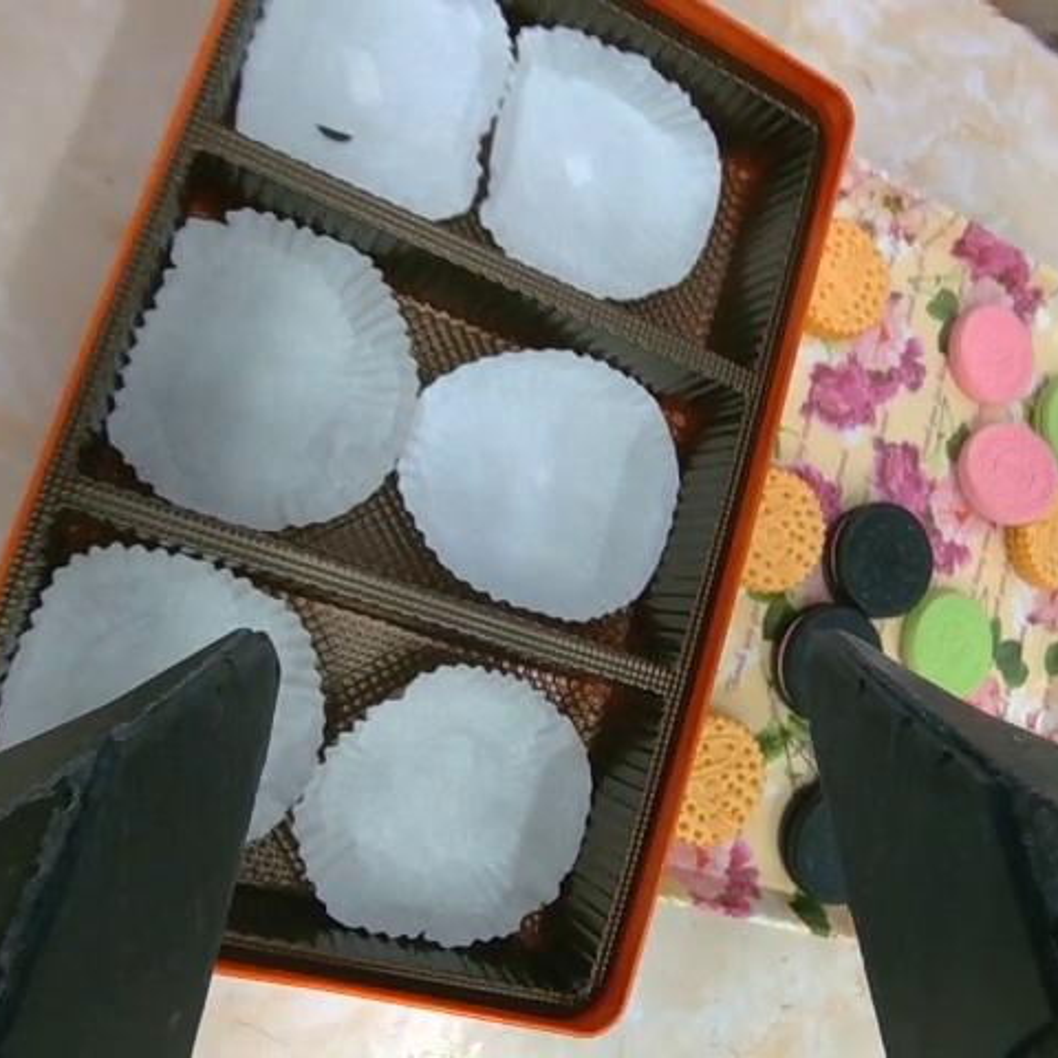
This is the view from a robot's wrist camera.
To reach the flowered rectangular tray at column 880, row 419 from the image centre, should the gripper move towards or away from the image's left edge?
Away from.
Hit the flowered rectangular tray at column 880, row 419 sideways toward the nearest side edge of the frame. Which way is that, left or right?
Right.
